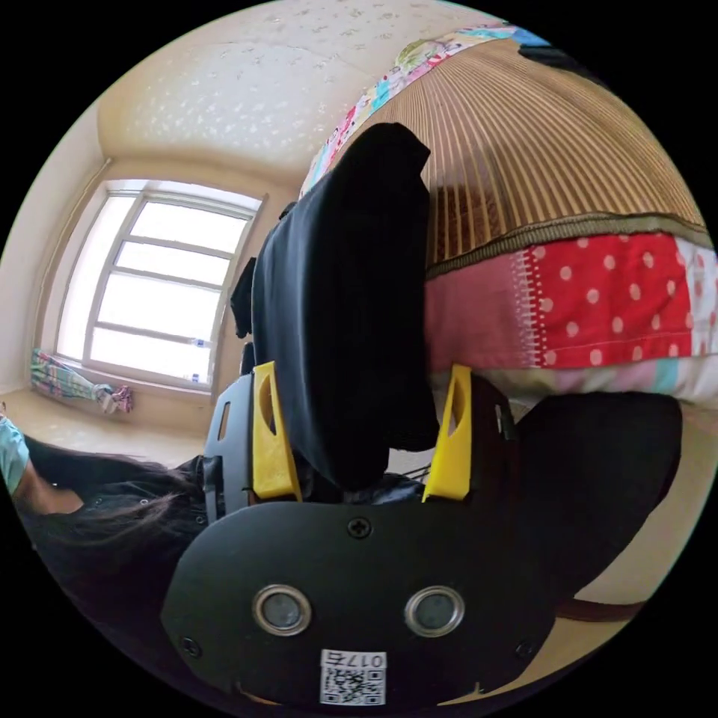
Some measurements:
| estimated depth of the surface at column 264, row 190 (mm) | 1284 |
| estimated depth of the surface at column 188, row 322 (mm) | 1302 |
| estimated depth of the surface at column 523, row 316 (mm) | 94 |
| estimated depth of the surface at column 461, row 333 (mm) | 130 |
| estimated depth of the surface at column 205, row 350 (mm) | 1377 |
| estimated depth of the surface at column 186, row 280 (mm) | 1241 |
